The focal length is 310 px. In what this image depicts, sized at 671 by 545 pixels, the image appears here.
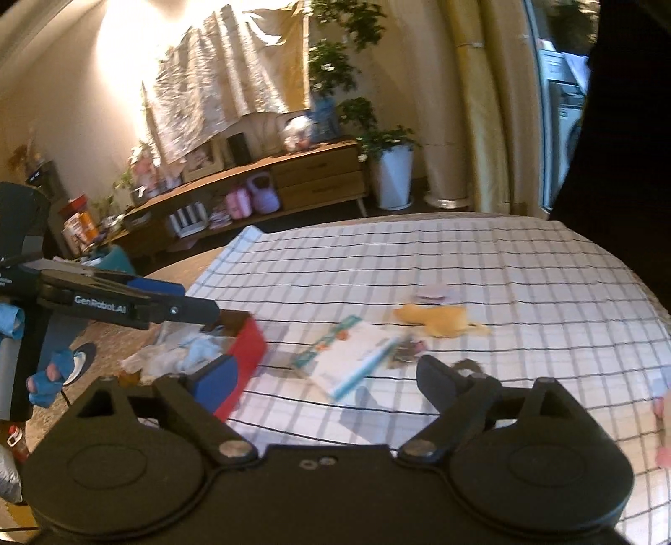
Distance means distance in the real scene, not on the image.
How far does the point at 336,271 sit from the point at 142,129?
2046mm

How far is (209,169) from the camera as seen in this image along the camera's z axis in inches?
76.92

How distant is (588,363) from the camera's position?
11.11 inches

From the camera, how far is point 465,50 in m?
1.098

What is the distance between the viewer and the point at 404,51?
53.10 inches

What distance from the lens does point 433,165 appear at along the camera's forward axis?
1.676 meters

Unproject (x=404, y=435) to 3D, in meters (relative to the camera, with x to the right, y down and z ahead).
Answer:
(0.079, 0.158, 0.296)

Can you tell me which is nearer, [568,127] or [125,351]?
[125,351]

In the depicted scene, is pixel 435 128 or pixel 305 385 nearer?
pixel 305 385

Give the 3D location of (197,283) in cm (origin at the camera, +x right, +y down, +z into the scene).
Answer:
(-29.7, -0.5, 66.0)

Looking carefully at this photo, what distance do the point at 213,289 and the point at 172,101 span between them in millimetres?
1755

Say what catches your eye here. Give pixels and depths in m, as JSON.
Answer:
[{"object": "red box", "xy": [248, 348], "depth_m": 0.414}, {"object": "duck", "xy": [440, 320], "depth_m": 0.386}]

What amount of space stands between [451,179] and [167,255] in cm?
202.4

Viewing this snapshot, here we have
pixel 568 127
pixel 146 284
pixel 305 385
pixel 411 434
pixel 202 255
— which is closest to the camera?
pixel 146 284

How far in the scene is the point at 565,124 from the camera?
44.87 inches

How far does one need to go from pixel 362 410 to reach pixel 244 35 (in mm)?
2033

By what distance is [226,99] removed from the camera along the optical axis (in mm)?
1633

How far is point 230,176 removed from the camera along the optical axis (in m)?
1.732
